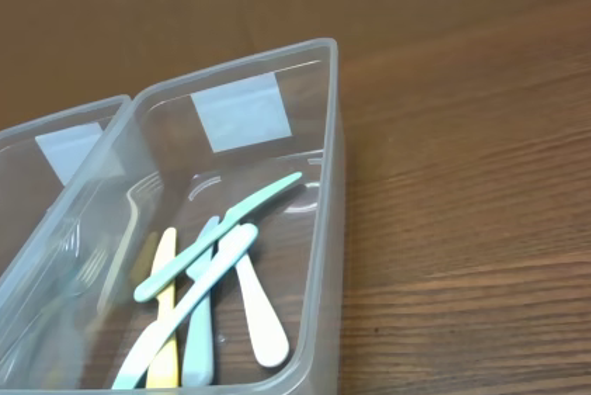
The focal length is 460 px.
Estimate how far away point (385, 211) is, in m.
0.35
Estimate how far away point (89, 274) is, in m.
0.35
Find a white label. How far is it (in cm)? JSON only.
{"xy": [240, 107], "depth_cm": 41.7}
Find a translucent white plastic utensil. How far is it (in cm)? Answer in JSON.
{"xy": [271, 346], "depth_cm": 28.0}
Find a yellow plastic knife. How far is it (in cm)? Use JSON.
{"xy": [164, 364], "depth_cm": 29.7}
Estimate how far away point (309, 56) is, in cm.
37.3
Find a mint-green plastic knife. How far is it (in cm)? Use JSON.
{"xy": [152, 286], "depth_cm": 35.5}
